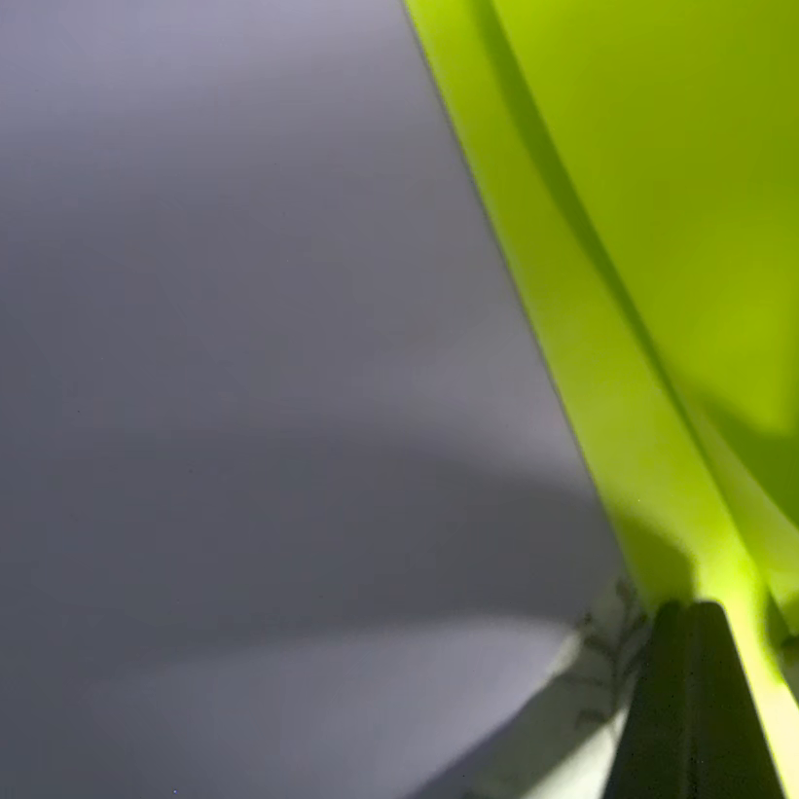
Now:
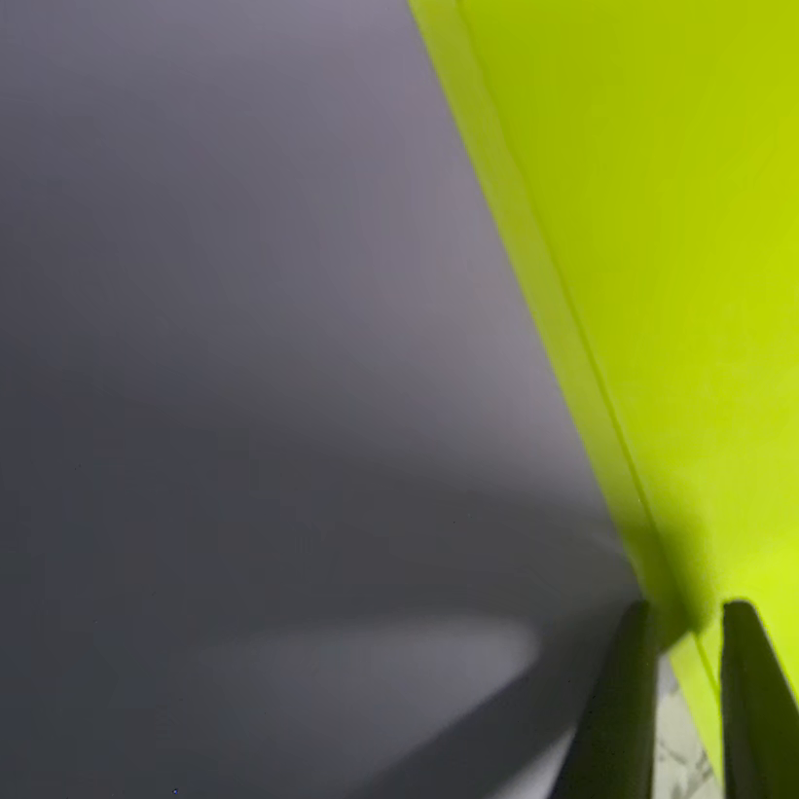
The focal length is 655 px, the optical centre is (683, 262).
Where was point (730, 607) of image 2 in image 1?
moved
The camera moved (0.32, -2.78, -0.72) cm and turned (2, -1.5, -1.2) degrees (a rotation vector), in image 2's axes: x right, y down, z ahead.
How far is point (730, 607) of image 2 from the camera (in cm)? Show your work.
In image 1: it moved, so can't triangulate
Depth ≈ 9.1 cm
